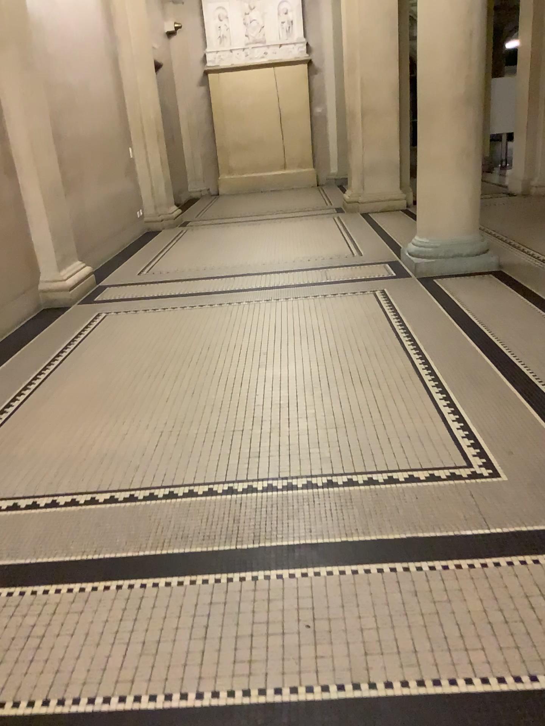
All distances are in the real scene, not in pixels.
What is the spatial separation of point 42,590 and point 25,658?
0.28m

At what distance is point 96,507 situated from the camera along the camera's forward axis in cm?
236

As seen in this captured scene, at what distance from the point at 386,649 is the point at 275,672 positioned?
0.30m

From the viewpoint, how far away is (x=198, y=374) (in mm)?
3570

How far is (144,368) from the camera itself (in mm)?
3725

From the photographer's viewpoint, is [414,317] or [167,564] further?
[414,317]

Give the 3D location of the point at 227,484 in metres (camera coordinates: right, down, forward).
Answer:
(-0.18, 0.52, 2.43)

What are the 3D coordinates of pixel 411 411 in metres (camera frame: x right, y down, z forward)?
(0.67, 0.27, 2.88)

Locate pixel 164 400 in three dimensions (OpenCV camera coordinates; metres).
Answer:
(-0.58, 0.24, 3.27)

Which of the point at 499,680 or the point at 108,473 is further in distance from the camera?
the point at 108,473

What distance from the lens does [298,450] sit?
264 centimetres

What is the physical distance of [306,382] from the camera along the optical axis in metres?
3.31

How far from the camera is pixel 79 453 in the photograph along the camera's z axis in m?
2.79

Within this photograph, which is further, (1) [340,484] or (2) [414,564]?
(1) [340,484]

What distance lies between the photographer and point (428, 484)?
2.31 metres

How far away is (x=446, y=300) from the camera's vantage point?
4531 mm

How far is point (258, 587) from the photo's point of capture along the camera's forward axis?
1.88m

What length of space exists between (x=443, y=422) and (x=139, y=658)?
166 centimetres

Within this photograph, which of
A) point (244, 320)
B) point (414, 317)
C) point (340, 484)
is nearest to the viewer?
point (340, 484)

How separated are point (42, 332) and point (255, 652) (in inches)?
144

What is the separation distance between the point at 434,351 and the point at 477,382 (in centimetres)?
50

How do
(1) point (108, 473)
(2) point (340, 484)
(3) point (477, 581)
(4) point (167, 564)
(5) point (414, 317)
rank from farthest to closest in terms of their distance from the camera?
(5) point (414, 317) → (1) point (108, 473) → (2) point (340, 484) → (4) point (167, 564) → (3) point (477, 581)

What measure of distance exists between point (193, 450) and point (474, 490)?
1208mm
